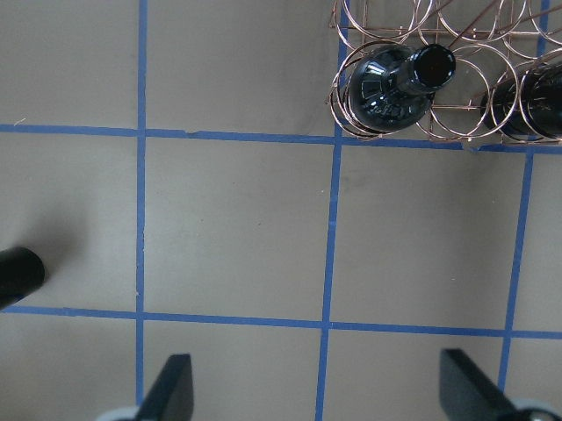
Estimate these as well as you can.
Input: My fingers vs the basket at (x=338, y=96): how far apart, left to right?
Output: 4.0 centimetres to the right
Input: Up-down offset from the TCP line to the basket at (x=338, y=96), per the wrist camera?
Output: 14.6 centimetres up
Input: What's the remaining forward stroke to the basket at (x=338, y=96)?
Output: Approx. 23.8 centimetres
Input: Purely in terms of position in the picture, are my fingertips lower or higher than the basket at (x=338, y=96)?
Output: Lower
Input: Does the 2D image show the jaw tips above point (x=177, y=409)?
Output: Yes
